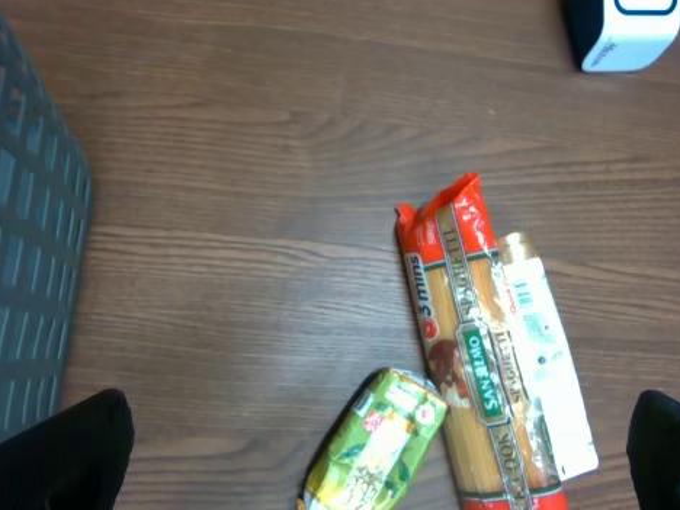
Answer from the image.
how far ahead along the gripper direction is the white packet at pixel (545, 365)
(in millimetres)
237 millimetres.

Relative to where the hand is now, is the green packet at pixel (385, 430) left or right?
Right.

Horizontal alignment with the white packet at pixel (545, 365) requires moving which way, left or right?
Right.

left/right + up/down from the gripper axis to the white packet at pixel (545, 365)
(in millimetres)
144 millimetres right, 185 millimetres down.

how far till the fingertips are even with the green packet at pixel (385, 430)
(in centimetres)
19.0 centimetres.

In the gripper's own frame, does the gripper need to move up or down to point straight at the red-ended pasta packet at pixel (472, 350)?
Down.

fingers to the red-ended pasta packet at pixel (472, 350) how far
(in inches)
11.4 inches.

